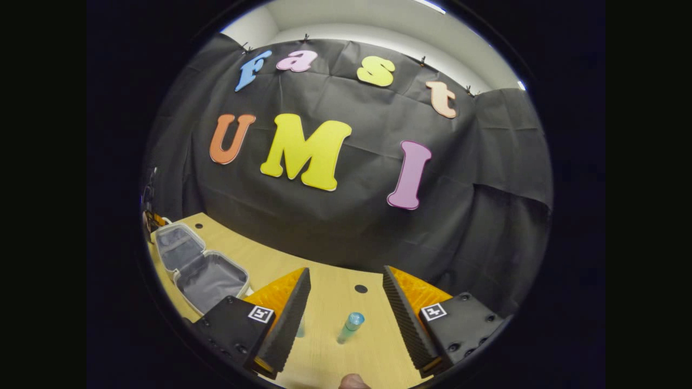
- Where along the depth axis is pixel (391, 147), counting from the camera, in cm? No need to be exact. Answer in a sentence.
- The camera sees pixel (391, 147) at a depth of 71 centimetres.
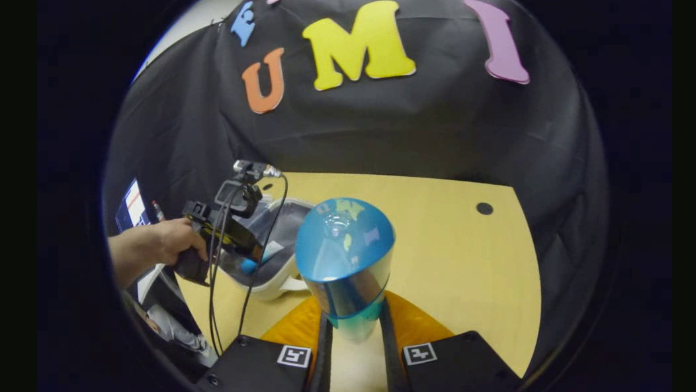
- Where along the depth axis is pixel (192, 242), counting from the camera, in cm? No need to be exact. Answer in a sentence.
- The camera sees pixel (192, 242) at a depth of 24 centimetres.
